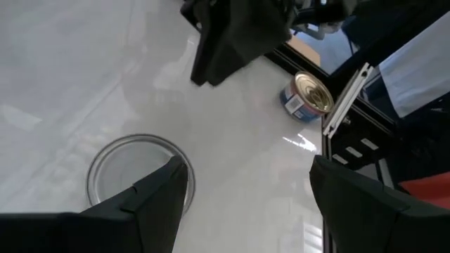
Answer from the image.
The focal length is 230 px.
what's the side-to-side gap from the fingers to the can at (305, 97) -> right by 11.4cm
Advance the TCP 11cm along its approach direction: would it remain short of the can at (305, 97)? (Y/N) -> Y
